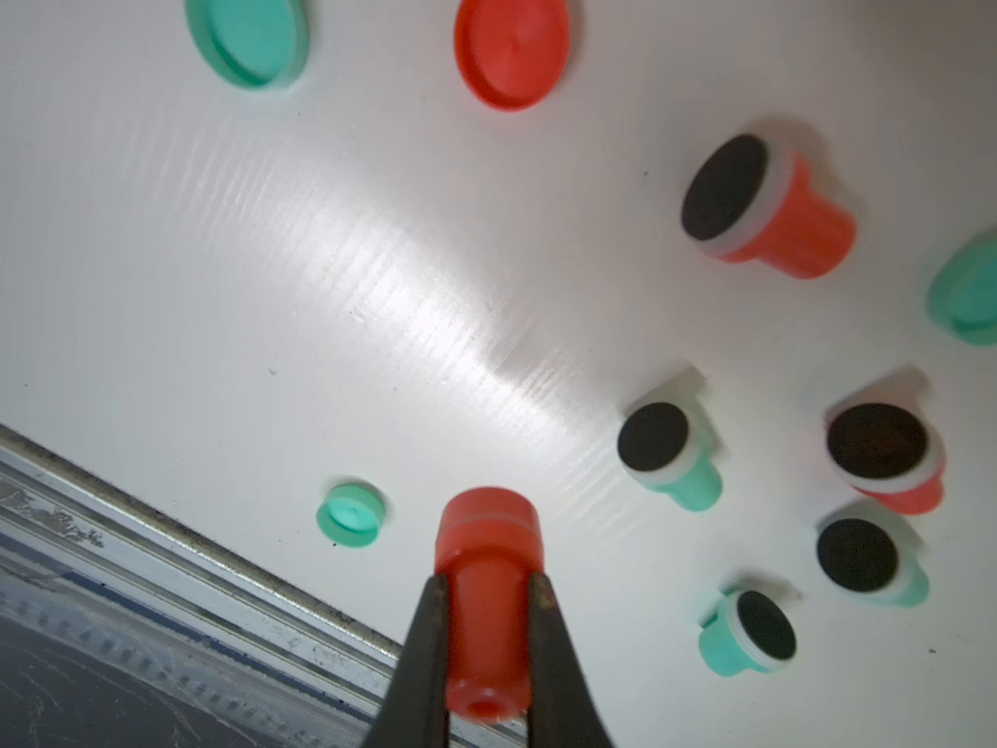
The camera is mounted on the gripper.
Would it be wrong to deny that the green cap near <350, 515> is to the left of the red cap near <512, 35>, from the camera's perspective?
Yes
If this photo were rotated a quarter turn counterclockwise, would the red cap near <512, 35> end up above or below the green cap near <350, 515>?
Above
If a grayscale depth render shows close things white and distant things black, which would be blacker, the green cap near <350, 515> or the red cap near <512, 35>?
The green cap
